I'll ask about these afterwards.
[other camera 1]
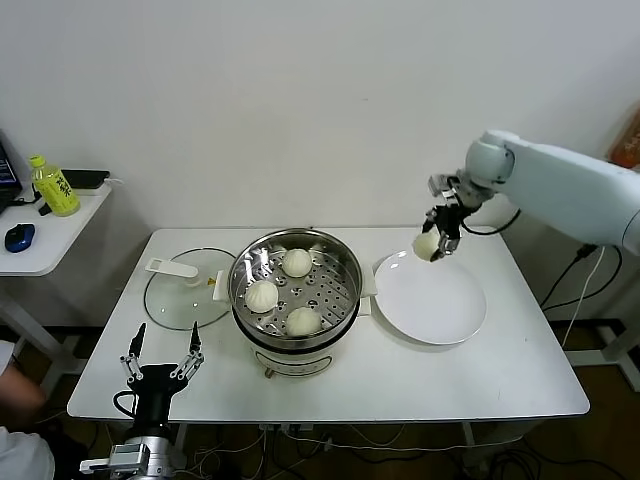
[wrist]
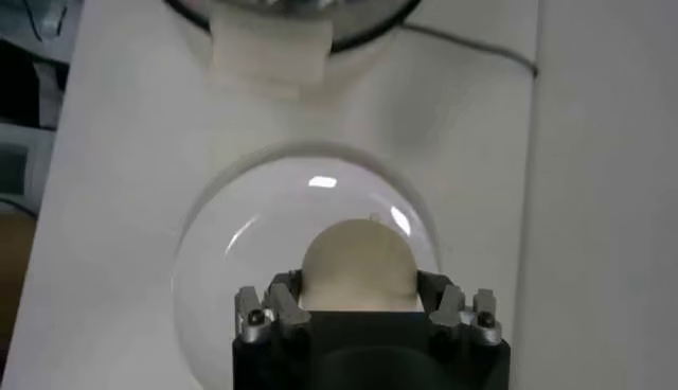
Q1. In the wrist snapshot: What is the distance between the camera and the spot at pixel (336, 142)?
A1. Approx. 39 cm.

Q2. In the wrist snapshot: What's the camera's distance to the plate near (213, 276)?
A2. Approx. 36 cm.

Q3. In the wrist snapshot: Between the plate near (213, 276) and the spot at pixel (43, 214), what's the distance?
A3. Approx. 18 cm.

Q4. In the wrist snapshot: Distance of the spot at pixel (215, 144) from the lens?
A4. Approx. 38 cm.

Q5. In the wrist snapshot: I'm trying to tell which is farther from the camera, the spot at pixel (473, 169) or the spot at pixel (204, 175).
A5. The spot at pixel (473, 169).

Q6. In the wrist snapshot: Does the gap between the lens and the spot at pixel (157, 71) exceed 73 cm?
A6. No.

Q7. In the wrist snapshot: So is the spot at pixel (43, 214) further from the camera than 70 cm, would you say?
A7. No.

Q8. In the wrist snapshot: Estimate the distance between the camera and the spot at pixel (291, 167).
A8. Approx. 38 cm.

